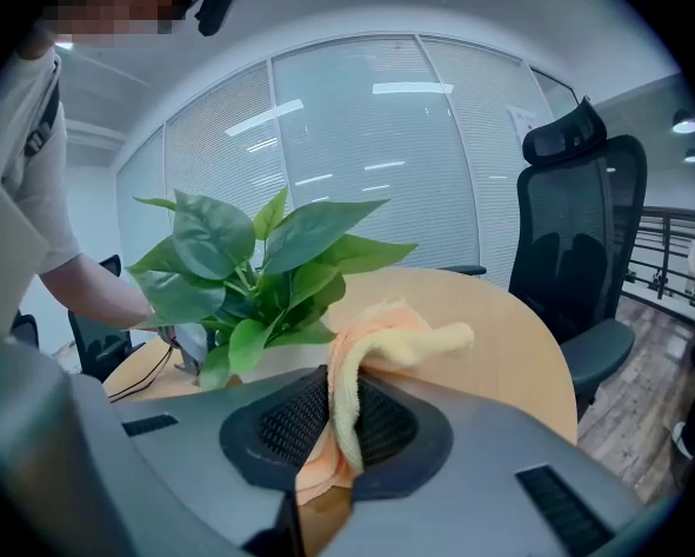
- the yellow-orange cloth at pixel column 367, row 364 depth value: 10.2 centimeters.
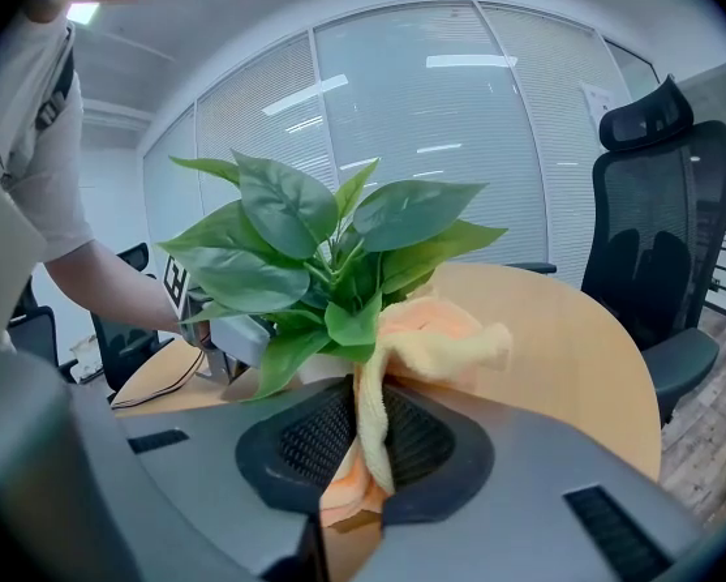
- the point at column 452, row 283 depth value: 48.8 centimeters.
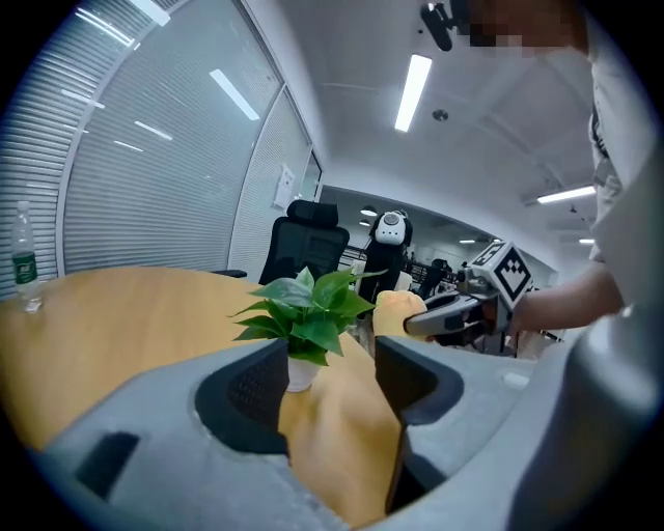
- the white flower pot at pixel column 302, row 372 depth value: 21.1 centimeters.
